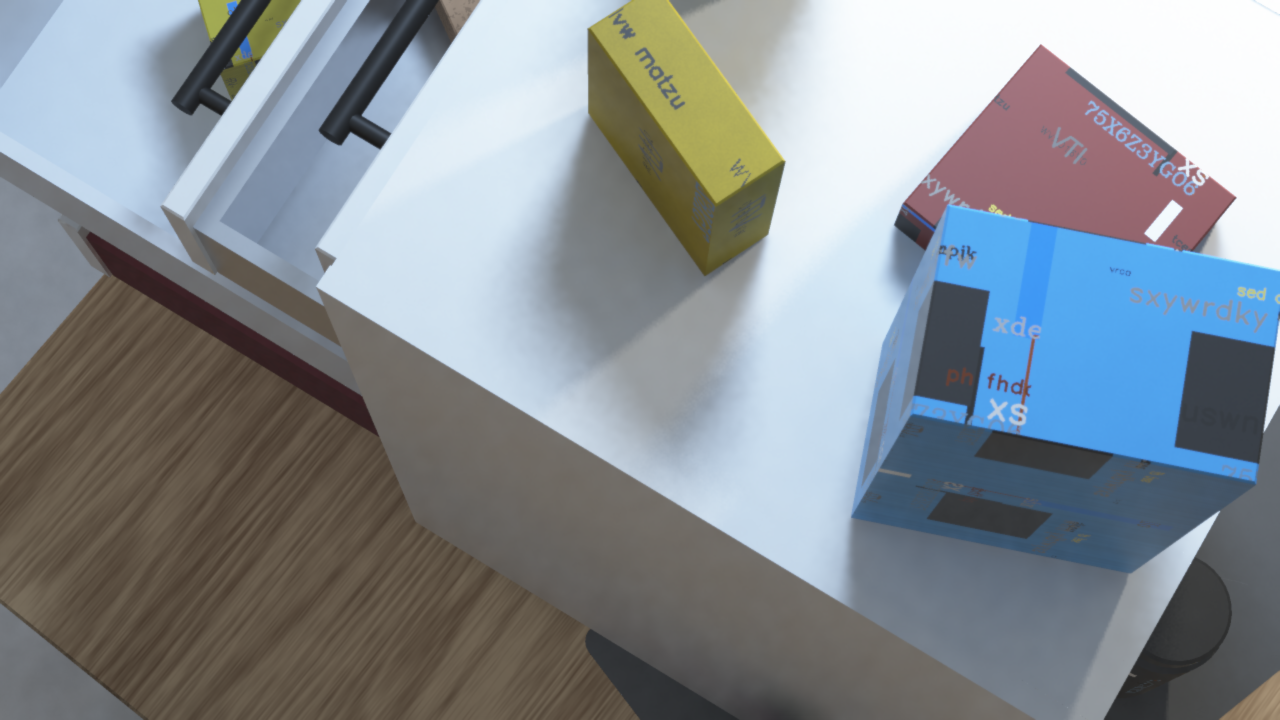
Please tell me the depth of the box seen at <682, 131> as seen from the camera. (Unit: centimeters) Answer in JSON.
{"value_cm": 81.4}
How much distance separates the camera from point <290, 59> (centimeters)? Answer in JSON.
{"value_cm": 102.6}
Let me know whether point <1192, 567> is farther from the camera than 72 centimeters. Answer in JSON.
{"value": true}
Which of the two, point <1015, 98> or point <462, 445>, is further from the camera? Answer in JSON.
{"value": "point <462, 445>"}
